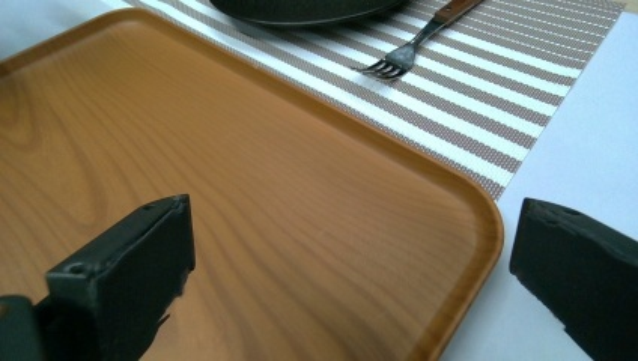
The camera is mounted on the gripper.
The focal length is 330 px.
> What's the range from the camera to the surface at 193,83? Round it.
approx. 0.25 m
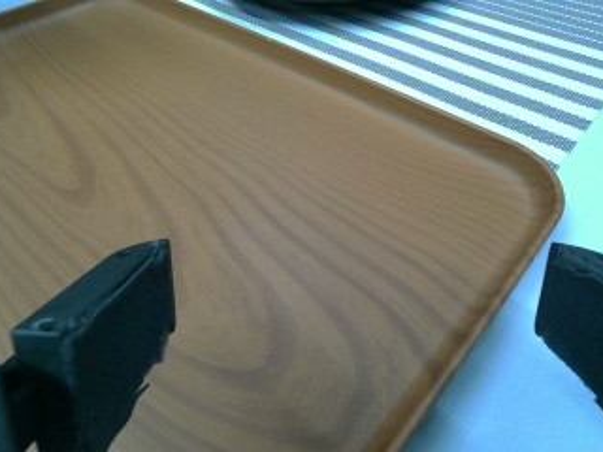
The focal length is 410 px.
> What's the range from the camera to the surface at 313,405? Round it.
approx. 0.13 m
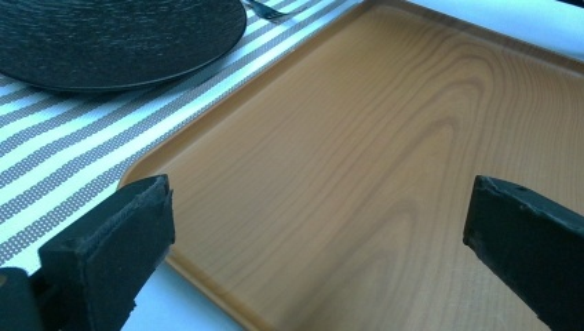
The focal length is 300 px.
> What's the range from the camera to the surface at 334,124? Round it.
approx. 0.22 m
